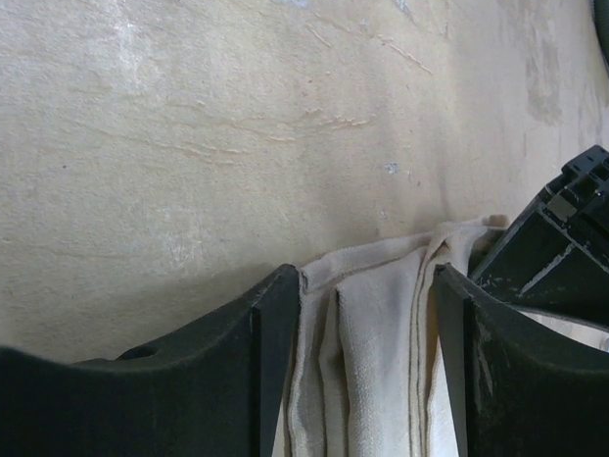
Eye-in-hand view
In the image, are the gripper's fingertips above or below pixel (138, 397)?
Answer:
above
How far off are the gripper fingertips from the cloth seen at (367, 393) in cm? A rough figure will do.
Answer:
5 cm
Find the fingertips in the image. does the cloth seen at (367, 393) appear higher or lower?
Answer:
lower
